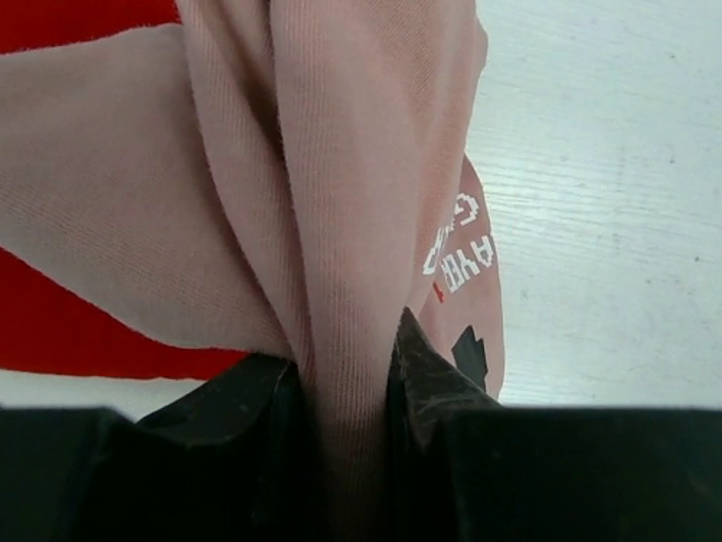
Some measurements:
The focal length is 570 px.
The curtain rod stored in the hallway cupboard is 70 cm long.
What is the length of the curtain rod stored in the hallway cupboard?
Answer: 70 cm
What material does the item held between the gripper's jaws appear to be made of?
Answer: It appears to be made of a soft, knitted fabric.
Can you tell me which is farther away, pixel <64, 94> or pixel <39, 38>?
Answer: pixel <39, 38>
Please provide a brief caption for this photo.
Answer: Dark gripper grasping a bunched pink garment
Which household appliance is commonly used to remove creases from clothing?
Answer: An iron
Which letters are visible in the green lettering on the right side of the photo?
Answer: The lettering is mainly white, not green.
